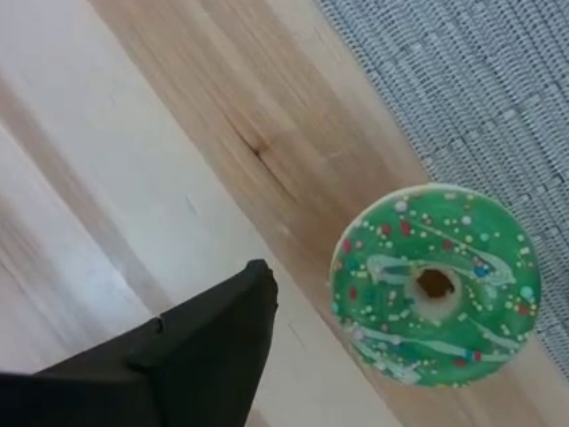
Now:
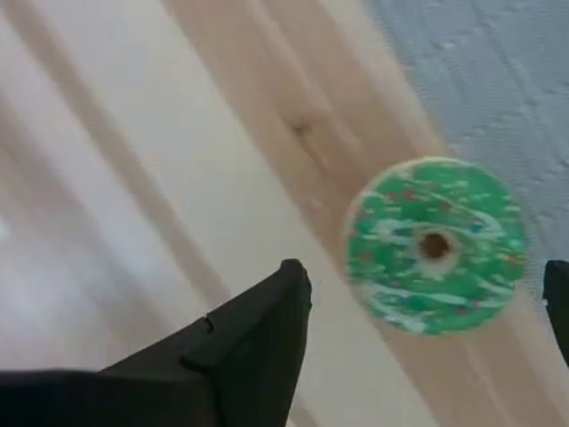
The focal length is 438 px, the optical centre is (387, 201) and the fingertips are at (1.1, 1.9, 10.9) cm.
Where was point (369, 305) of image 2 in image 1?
[354, 348]
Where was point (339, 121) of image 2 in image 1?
[301, 140]
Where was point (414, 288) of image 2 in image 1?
[408, 334]
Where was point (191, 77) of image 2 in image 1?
[137, 99]
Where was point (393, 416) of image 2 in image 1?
out of view
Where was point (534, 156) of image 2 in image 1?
[523, 169]
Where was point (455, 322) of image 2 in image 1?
[453, 375]
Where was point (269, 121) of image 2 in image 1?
[225, 144]
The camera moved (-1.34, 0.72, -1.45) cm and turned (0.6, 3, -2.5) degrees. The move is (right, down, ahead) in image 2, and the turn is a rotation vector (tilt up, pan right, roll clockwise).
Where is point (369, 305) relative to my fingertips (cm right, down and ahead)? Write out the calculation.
In image 1: (354, 348)
Lens distortion: small
Without the rotation = (354, 348) rotated by (-0.6, -3, 2.5) degrees = (324, 352)
Parallax in y = 352 - 305 = 47 px
Pixels from centre = 352 - 201 = 151 px
Depth = (focal length * move down - pixels from centre * move ahead) / parallax = (438 * 0.72 - 151 * (-1.45)) / 47 = (315.36 - (-218.95)) / 47 = 534.31 / 47 = 11.4 cm
Right of the camera = (x - centre x) * depth / focal length = (369 - 387) * 11.4 / 438 = -0.5 cm
Down from the camera = (y - centre y) * depth / focal length = (305 - 201) * 11.4 / 438 = 2.7 cm
Offset = (right, down, depth) - fingertips = (-0.5, 2.7, 11.4) - (1.1, 1.9, 10.9) = (-1.6, 0.8, 0.5) cm
Would closing now pinch that exact spot? yes
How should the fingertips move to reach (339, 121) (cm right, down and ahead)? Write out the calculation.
In image 1: (301, 140)
Lens distortion: small
Without the rotation = (301, 140) rotated by (-0.6, -3, 2.5) degrees = (280, 140)
Parallax in x = 280 - 339 = -59 px
Pixels from centre = 280 - 387 = -107 px
Depth = (focal length * move right - pixels from centre * move ahead) / parallax = (438 * (-1.34) - (-107) * (-1.45)) / (-59) = (-586.92 - 155.15) / (-59) = -742.07 / (-59) = 12.6 cm
Right of the camera = (x - centre x) * depth / focal length = (339 - 387) * 12.6 / 438 = -1.4 cm
Down from the camera = (y - centre y) * depth / focal length = (121 - 201) * 12.6 / 438 = -2.3 cm
Offset = (right, down, depth) - fingertips = (-1.4, -2.3, 12.6) - (1.1, 1.9, 10.9) = (-2.5, -4.2, 1.7) cm
Would closing now pinch that exact spot? no
